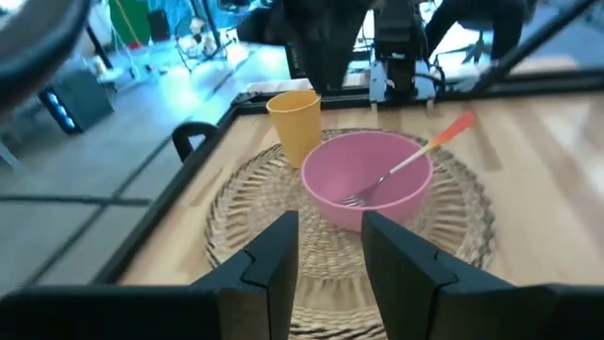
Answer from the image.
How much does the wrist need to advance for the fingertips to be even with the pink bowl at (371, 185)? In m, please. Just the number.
0.294
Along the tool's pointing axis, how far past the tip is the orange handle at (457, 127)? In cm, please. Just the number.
26.0
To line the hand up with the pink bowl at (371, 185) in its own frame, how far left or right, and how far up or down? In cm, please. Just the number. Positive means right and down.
[8.1, 10.5]
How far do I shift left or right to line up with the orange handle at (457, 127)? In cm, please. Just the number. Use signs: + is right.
17.0
